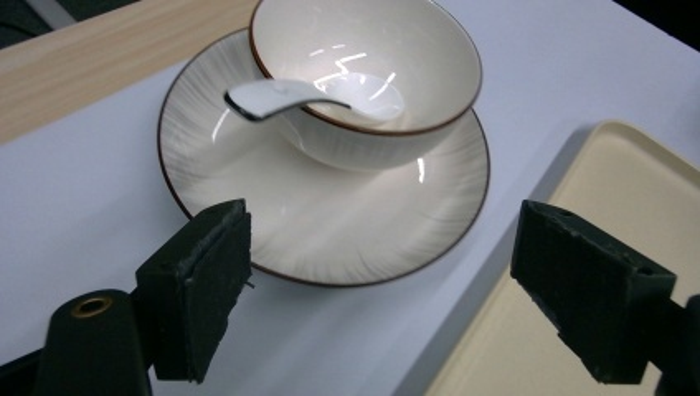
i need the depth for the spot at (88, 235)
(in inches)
Along the camera's viewing axis, the spot at (88, 235) is 6.9 in out.
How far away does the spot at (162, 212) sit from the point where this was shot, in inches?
From the lens, the spot at (162, 212) is about 7.4 in away.
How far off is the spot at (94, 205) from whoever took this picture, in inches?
In camera coordinates, the spot at (94, 205) has a depth of 7.2 in.
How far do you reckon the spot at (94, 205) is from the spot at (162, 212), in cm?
Straight-line distance, the spot at (94, 205) to the spot at (162, 212): 3.3 cm.
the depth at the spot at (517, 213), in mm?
From the viewpoint of this photo, the spot at (517, 213) is 233 mm away.
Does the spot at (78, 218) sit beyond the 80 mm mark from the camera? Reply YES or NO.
YES
